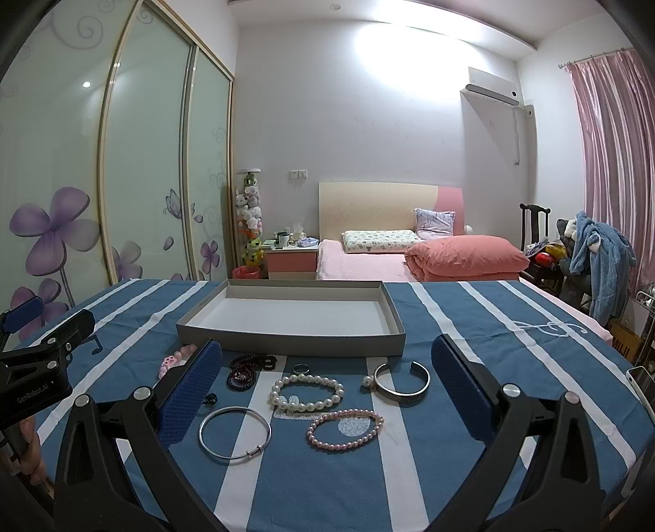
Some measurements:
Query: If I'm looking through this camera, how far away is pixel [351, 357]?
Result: approx. 12.4 in
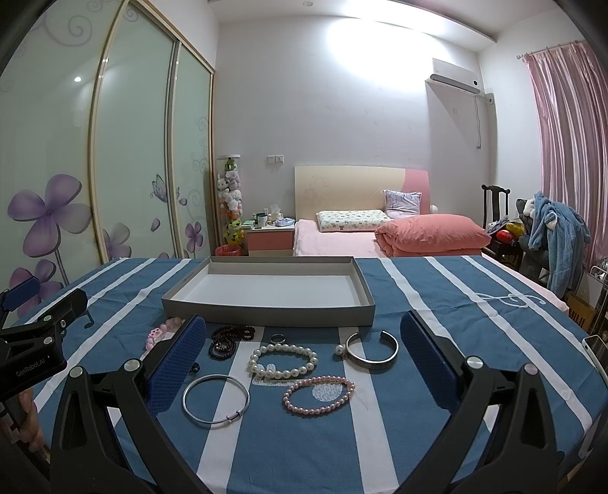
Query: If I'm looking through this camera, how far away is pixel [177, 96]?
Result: approx. 54.9 in
